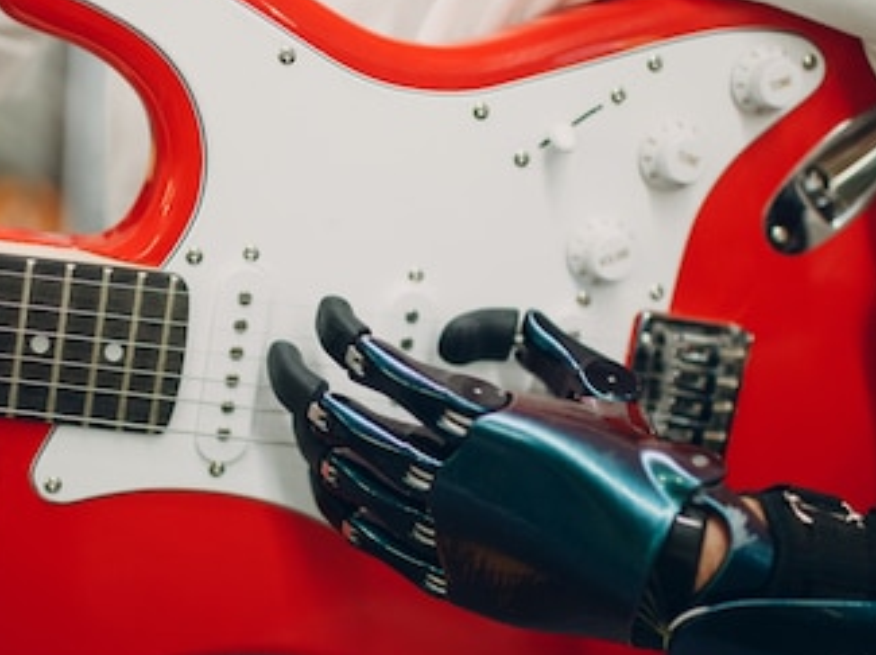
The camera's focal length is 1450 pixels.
Question: In this image, is the chrome hardware near x=836, y=181 over 30 cm away from the camera?
Answer: Yes

Question: Between the prosthetic hand near x=650, y=532 and the red guitar body, what's closest to the camera?
Answer: Pretty sure it's the prosthetic hand.

Question: Please tell me the depth of the white pickguard as seen from the camera. Round it.
Answer: Its depth is about 52 cm.

Question: how far is it the chrome hardware near x=836, y=181 to the prosthetic hand near x=650, y=532
Round it.
Answer: It comes to 19 cm.

Question: Could you work out the distance between the guitar bridge near x=691, y=378 and the white pickguard near x=405, y=206? Round it.
Answer: About 13 cm, straight-line.

Question: For the log: distance between the red guitar body near x=241, y=518 and point x=734, y=128? Round it.
Answer: I'd say 23 cm.

Question: Of point x=750, y=513 and the guitar bridge, which is a longer way from the camera?
Answer: Probably the guitar bridge.

